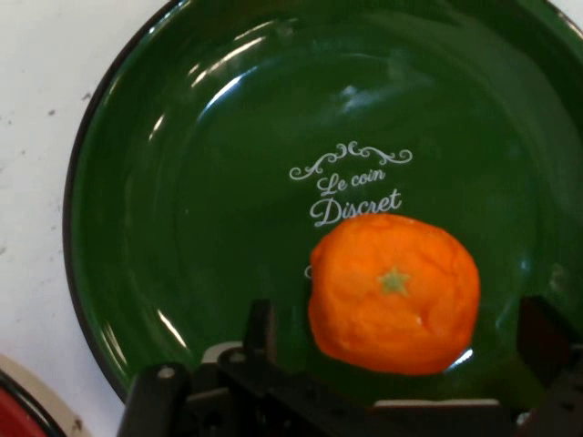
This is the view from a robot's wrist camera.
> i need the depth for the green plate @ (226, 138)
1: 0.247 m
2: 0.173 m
1
